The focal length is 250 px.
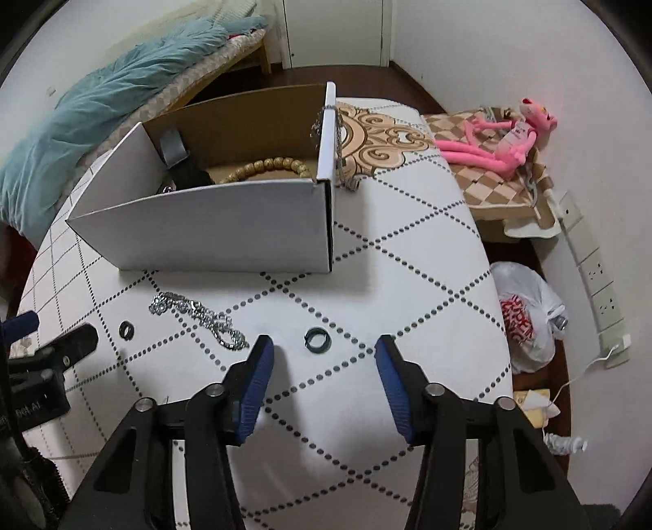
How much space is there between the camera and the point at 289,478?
94 millimetres

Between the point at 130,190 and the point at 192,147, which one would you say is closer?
the point at 130,190

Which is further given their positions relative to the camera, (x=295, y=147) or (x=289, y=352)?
(x=295, y=147)

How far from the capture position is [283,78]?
4.759 feet

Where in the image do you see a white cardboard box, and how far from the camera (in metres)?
(212,228), 0.111 metres

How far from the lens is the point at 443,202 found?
0.561 ft

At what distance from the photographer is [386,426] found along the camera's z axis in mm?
105

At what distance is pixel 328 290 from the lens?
0.467 feet

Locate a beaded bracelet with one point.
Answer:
[265,167]

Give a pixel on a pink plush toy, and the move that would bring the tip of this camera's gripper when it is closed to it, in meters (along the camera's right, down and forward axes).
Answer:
(501, 139), offset (0.494, -0.422, 0.362)

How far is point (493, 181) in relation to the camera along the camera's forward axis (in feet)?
1.639

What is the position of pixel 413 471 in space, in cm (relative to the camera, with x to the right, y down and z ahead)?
(4.5, 9.7, 9.2)

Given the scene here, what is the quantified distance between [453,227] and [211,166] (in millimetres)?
212

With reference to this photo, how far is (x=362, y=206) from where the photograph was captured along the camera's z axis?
0.171 meters

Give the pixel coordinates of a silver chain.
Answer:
[200,316]

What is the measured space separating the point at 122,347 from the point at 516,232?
0.701m

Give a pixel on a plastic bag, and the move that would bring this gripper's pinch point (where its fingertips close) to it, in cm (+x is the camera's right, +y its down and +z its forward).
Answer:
[526,314], offset (40.0, 3.7, 24.7)

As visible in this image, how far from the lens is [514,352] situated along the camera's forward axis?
0.422 m

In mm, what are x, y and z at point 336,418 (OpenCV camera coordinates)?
(6, 69, 109)

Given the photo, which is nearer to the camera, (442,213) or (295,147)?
(442,213)

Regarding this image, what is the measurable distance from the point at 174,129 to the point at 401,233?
0.201 metres

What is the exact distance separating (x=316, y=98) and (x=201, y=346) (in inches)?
7.23
